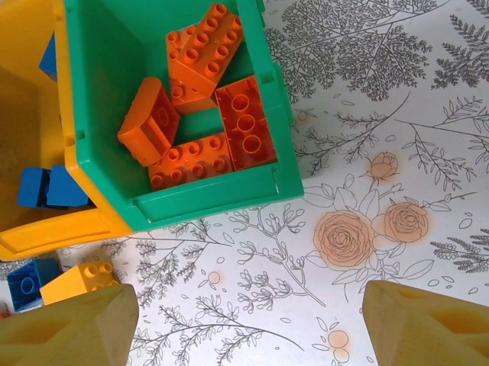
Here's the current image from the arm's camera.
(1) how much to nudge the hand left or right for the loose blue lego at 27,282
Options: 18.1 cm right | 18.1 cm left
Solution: 18.1 cm left
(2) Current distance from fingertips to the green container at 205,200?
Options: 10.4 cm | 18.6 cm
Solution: 10.4 cm
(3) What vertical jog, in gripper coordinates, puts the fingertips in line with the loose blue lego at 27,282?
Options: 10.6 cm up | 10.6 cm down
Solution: 10.6 cm down
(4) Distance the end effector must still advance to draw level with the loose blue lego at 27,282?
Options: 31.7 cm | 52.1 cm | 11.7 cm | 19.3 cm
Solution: 11.7 cm
